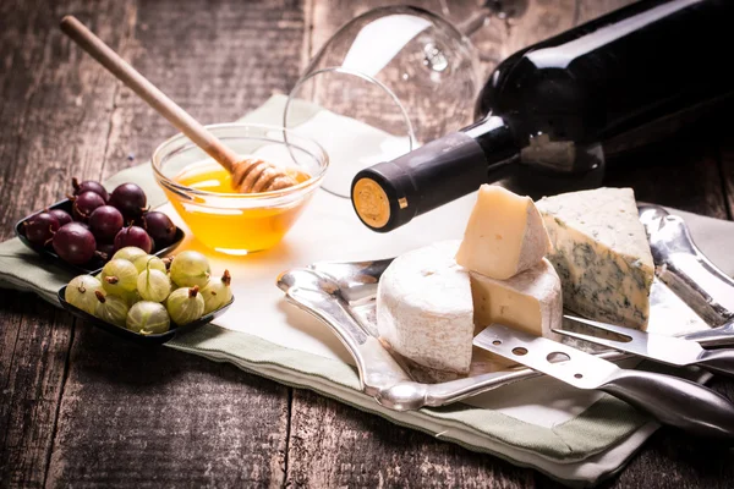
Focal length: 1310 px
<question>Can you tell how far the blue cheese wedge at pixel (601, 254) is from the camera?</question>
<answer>That's 0.618 m.</answer>
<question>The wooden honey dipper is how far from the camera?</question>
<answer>It's about 0.694 m away.</answer>
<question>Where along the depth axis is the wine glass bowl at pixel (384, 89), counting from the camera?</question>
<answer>Looks like 0.709 m.</answer>
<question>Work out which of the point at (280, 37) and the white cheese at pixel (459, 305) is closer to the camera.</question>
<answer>It looks like the white cheese at pixel (459, 305) is nearer.</answer>
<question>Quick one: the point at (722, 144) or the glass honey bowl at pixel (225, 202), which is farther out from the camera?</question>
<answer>The point at (722, 144) is more distant.</answer>
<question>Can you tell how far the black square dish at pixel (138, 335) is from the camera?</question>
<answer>Approximately 0.585 m.</answer>
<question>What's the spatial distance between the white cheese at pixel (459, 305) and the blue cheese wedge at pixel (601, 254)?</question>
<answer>Around 0.081 m, point to point.</answer>
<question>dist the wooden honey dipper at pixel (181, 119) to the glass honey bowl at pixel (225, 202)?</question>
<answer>approx 0.065 m</answer>
